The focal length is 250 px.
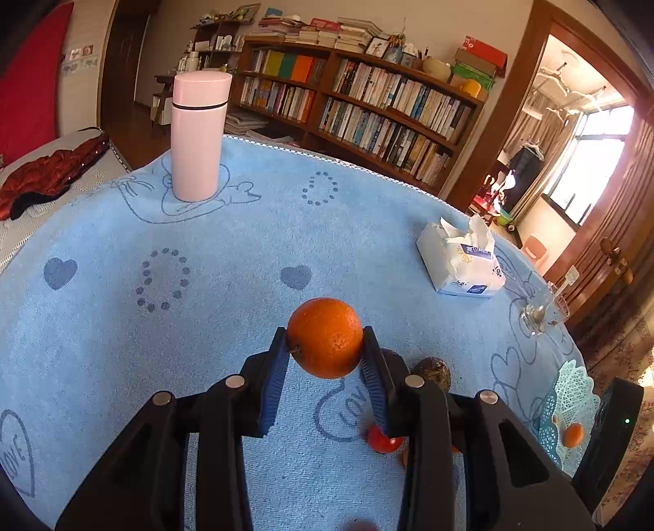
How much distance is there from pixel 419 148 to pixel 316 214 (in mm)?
1033

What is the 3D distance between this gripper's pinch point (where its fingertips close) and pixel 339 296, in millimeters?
114

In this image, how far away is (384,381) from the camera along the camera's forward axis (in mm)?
76

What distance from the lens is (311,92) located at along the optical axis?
1235mm

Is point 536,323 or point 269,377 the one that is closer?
point 269,377

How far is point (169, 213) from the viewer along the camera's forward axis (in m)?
0.247

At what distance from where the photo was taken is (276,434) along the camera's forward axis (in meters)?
0.144

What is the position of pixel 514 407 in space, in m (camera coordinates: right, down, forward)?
(0.228, 0.166, 0.202)

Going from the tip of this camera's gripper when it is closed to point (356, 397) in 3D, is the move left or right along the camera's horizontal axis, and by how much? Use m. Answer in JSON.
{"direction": "right", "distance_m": 0.026}

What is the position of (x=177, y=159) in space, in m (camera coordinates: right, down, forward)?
(-0.171, -0.128, 0.235)

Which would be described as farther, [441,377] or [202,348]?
[441,377]

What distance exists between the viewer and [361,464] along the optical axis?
5.66 inches

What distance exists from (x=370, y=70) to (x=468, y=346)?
53.59 inches

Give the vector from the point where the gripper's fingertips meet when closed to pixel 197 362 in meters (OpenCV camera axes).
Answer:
(-0.092, 0.034, 0.028)

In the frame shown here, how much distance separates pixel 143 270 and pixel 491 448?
25.0 cm

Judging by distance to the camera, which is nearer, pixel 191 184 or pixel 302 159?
pixel 191 184

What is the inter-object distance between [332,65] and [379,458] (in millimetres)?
1554

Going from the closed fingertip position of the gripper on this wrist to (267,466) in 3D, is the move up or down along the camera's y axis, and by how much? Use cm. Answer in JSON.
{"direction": "down", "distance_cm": 9.7}

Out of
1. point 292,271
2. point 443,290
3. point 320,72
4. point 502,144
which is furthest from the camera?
point 320,72

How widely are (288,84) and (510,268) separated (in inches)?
63.00

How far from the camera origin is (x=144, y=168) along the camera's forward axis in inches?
10.75

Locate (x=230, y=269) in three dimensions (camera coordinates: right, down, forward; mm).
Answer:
(-87, 0, 222)

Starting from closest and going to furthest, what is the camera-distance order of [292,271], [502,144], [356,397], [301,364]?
[301,364] → [356,397] → [292,271] → [502,144]

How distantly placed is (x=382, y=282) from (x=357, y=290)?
38 millimetres

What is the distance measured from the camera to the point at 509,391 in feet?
0.712

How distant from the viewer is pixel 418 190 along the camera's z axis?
413 mm

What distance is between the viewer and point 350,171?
38.4 centimetres
